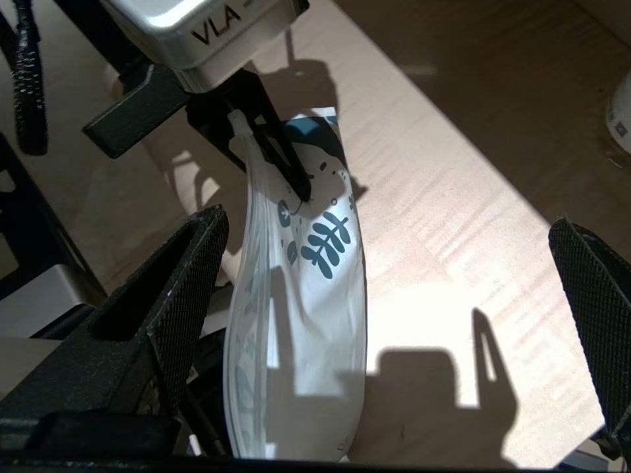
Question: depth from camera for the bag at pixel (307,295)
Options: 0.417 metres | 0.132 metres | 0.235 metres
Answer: 0.235 metres

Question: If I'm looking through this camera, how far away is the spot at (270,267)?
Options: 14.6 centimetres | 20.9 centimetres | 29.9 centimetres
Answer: 20.9 centimetres

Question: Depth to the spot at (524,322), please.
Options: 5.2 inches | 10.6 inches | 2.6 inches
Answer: 10.6 inches

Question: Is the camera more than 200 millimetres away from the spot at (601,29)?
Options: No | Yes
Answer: Yes

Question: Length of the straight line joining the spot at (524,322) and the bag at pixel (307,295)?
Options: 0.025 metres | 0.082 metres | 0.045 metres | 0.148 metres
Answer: 0.148 metres

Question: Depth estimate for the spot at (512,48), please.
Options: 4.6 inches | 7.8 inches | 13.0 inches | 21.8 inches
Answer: 13.0 inches

